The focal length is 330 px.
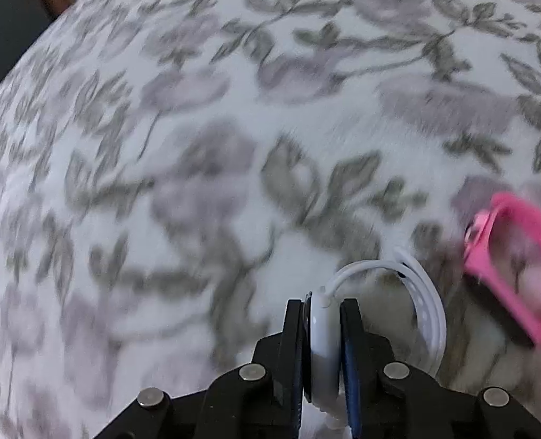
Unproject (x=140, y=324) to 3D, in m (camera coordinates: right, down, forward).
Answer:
(-0.065, 0.050, 0.146)

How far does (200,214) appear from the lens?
159 mm

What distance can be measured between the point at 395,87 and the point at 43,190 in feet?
0.83

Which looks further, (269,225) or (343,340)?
(269,225)

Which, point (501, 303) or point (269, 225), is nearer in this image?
point (501, 303)

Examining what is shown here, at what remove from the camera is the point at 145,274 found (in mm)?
155

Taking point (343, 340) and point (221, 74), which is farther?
point (221, 74)

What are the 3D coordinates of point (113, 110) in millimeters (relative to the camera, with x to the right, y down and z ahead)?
(-119, -80, 215)

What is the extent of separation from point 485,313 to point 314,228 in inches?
3.26

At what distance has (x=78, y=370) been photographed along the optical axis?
5.74 inches

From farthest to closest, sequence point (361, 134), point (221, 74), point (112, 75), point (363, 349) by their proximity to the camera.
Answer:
point (112, 75)
point (221, 74)
point (361, 134)
point (363, 349)

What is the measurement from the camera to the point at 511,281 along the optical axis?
0.11m

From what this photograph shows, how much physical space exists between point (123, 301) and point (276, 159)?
106 millimetres

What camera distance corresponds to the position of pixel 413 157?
142 millimetres

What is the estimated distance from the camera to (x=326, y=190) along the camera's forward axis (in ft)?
0.48

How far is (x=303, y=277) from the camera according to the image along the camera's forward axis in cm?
13.5

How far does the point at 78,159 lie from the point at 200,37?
5.07 inches

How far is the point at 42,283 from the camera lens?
0.573 feet

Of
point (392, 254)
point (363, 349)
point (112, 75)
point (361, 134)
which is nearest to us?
point (363, 349)

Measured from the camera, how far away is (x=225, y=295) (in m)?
0.14

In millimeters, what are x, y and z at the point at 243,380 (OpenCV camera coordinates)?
(-7, 38, 71)

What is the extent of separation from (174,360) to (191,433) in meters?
0.08

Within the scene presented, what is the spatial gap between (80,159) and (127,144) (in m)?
0.05
